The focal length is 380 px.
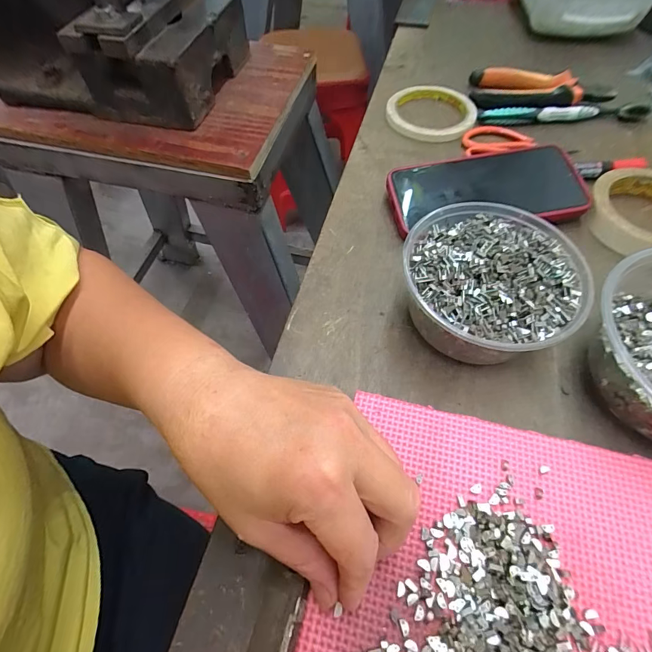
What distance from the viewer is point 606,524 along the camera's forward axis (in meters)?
0.20

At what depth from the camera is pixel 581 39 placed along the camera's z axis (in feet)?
1.69

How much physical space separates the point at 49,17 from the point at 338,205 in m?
0.43

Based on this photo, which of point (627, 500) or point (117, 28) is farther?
point (117, 28)

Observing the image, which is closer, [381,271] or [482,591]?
[482,591]

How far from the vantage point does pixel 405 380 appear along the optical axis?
268 millimetres

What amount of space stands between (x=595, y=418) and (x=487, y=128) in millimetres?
319

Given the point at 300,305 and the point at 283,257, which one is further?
the point at 283,257

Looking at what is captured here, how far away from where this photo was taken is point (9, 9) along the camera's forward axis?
1.519 ft

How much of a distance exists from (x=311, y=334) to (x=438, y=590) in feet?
0.56

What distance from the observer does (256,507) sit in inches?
6.08

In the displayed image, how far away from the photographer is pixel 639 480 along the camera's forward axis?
21.6cm

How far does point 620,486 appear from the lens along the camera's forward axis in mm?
214

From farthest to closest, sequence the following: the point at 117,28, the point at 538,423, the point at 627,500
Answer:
the point at 117,28, the point at 538,423, the point at 627,500

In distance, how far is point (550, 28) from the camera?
50.7cm

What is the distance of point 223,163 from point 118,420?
0.78 m

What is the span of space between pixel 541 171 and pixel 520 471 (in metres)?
0.27

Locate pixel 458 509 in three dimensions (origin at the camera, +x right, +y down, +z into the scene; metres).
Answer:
(0.072, 0.099, 0.206)

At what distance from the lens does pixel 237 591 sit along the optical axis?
0.668 feet

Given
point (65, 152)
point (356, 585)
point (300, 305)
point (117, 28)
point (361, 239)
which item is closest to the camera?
point (356, 585)

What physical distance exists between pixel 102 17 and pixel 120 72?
0.05 m

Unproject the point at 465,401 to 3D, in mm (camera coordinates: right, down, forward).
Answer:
(94, 51, 258)

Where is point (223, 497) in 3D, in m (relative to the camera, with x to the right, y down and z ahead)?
(-0.043, 0.072, 0.159)
